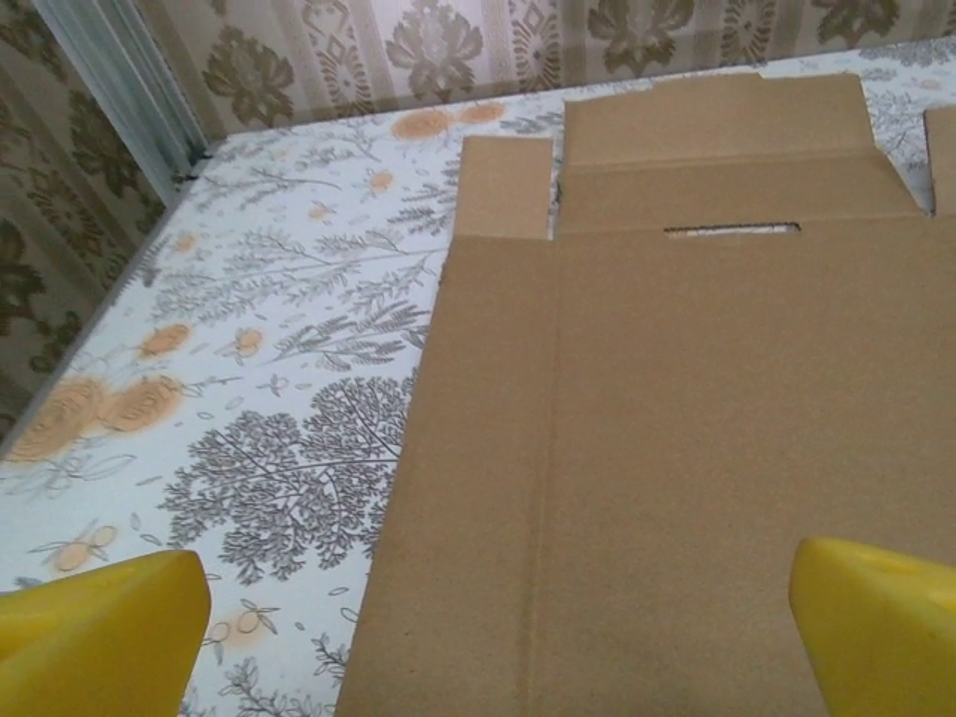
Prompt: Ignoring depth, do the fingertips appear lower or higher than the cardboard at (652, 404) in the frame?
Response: Lower

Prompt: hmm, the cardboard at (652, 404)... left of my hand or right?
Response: Right

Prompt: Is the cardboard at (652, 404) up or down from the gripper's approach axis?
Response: Down

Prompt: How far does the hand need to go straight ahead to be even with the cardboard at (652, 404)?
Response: Approx. 11.0 cm

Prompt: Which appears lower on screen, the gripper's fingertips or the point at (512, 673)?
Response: The point at (512, 673)

